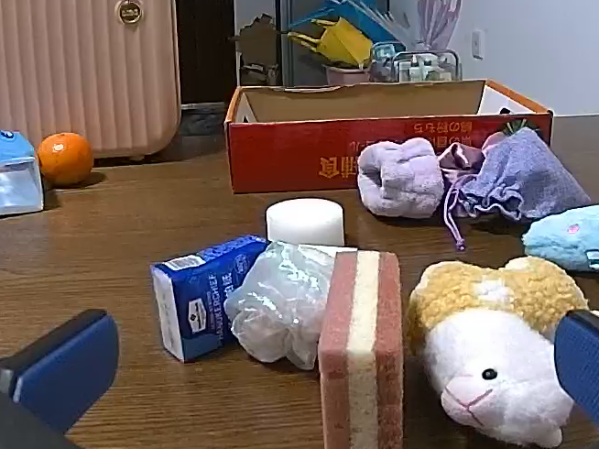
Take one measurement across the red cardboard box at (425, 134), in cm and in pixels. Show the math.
True span ≈ 32.3 cm
Edges: (227, 140), (551, 131)
Apparent span = √((551 - 227)² + (140 - 131)²) = 324 px
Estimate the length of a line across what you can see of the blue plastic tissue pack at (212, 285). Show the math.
True span ≈ 5.6 cm
Edges: (201, 250), (230, 341)
Apparent span = √((230 - 201)² + (341 - 250)²) = 96 px
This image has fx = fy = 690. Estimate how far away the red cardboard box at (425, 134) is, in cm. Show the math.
Depth = focal length · true span / apparent span = 690 · 32.3 / 324 = 68.8 cm
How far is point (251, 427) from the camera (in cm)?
31.0
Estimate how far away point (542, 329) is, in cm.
33.2
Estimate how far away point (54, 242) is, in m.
0.54
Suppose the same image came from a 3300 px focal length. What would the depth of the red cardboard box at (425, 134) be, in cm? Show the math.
Depth = focal length · true span / apparent span = 3300 · 32.3 / 324 = 329.0 cm
